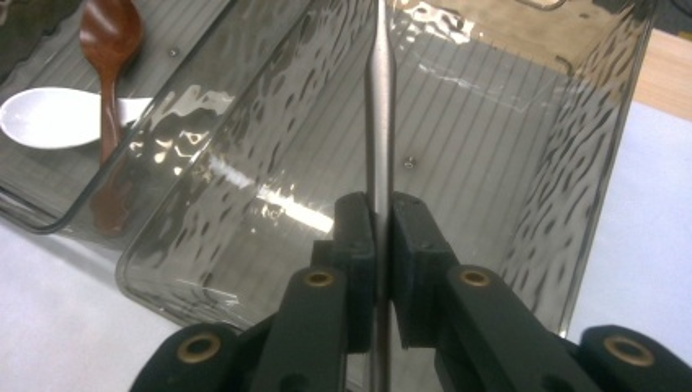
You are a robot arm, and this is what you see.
Measure how far the surface at (674, 294) and the surface at (439, 159) are from each other. (Unit: cm) No need to be exact. 15 cm
Measure how far the surface at (356, 123) and the surface at (288, 242) are from each other. (Unit: cm) No need to be exact. 9 cm
Measure how far the surface at (537, 151) and the surface at (482, 193) are from each other. (Unit: cm) No need to be exact. 5 cm
What depth would a depth sensor at the camera report for the surface at (356, 123) (cm)? No need to be exact. 23 cm
For this image, is the surface at (580, 322) less than 10 cm away from the camera? True or false? false
